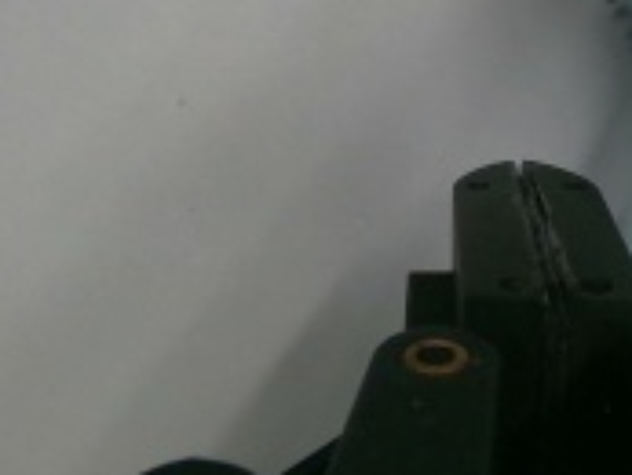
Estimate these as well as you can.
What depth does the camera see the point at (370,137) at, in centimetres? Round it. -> 15cm
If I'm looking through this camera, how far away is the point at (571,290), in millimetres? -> 76mm
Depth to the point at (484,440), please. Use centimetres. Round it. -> 6cm
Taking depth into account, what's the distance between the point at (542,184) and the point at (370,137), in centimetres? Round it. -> 5cm
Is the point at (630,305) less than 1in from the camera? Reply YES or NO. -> NO
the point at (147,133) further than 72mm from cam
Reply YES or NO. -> YES
